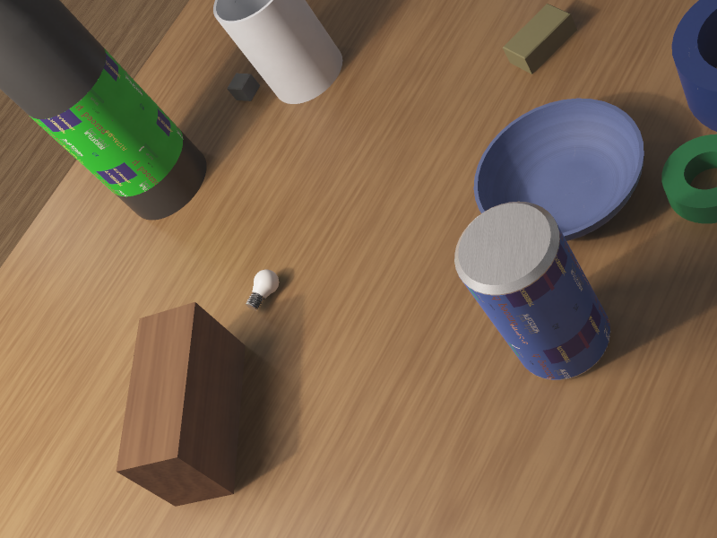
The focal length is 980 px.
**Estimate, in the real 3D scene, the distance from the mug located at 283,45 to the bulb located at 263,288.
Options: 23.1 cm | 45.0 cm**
23.1 cm

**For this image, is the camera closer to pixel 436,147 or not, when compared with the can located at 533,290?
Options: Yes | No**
No

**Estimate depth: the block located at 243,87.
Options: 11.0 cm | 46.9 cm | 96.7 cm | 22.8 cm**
96.7 cm

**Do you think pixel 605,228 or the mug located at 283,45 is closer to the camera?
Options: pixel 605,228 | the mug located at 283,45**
pixel 605,228

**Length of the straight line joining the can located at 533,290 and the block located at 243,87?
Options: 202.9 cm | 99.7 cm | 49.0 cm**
49.0 cm

